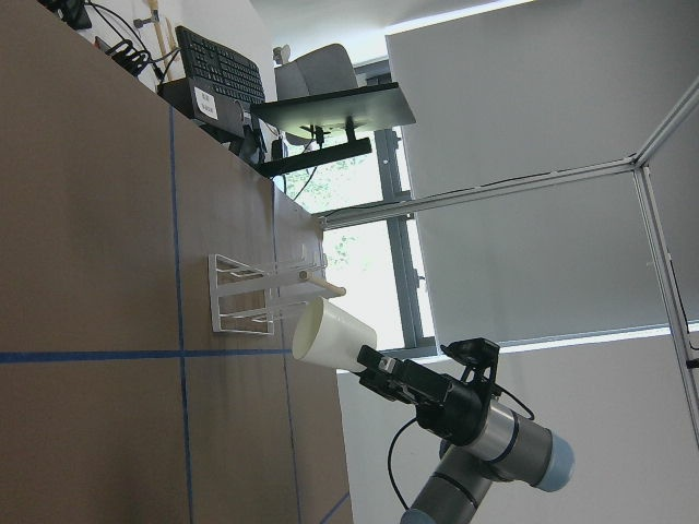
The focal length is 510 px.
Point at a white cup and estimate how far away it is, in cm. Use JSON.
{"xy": [331, 337], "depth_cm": 64.4}
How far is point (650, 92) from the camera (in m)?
2.544
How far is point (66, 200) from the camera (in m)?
0.568
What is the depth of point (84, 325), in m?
0.565
